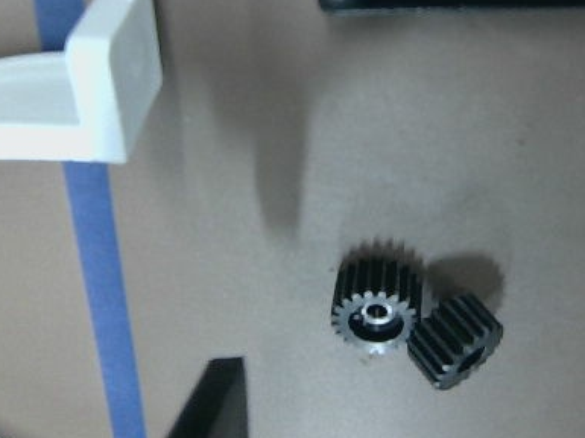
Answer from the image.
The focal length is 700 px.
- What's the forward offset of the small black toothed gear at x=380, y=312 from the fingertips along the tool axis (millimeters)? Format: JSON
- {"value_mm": 9}
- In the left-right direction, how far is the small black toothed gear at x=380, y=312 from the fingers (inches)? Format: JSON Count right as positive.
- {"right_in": -0.7}
